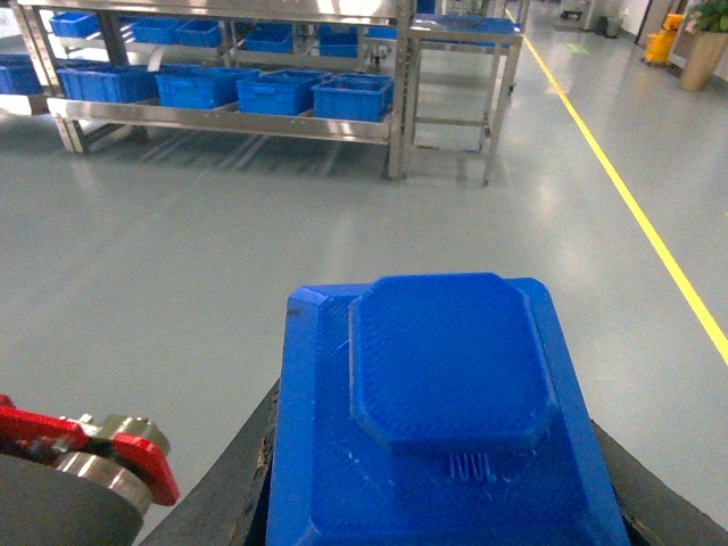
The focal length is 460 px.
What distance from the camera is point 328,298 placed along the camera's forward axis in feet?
0.25

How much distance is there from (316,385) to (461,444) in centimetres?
2.3

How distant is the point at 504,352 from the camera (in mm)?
67

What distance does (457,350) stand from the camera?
0.07 metres

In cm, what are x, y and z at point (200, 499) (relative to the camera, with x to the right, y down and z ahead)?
(-2.4, 3.0, 6.3)

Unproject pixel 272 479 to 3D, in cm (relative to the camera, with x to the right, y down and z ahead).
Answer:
(-1.4, 2.7, 6.3)

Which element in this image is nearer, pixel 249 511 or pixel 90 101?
pixel 249 511

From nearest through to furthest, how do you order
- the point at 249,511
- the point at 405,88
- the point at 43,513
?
1. the point at 249,511
2. the point at 43,513
3. the point at 405,88

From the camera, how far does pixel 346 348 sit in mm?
71

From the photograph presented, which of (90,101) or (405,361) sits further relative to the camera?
(90,101)

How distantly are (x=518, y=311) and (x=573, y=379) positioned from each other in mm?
21

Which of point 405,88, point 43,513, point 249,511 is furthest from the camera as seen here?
point 405,88

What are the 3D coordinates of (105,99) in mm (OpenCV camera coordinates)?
(-1449, -1003, 2459)

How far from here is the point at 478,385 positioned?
6.4 cm

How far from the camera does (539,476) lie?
6.4 cm

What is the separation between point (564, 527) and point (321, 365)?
4.0 centimetres

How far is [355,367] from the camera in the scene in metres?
0.06

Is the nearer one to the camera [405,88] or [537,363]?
[537,363]

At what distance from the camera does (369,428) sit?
6.2cm

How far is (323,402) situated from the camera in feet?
0.22
